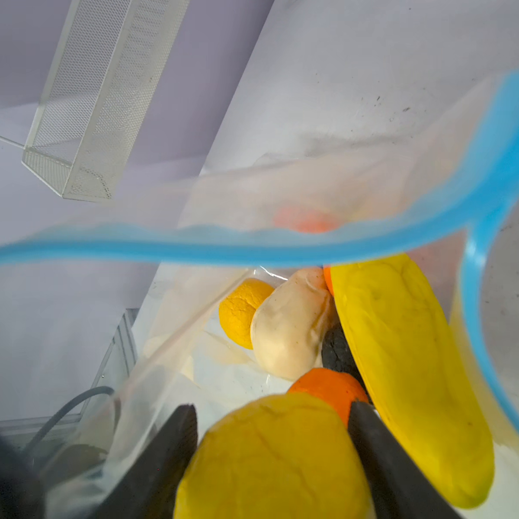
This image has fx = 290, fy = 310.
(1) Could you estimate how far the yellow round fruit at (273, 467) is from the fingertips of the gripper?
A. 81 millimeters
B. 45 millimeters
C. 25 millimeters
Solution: C.
